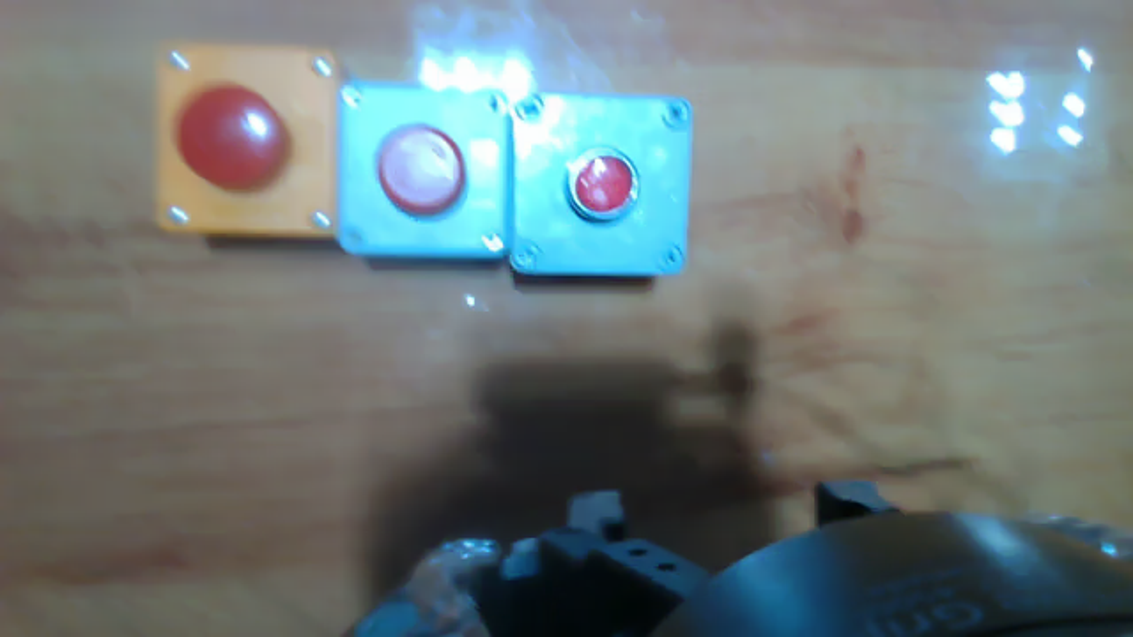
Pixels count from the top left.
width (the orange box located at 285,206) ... 7 centimeters
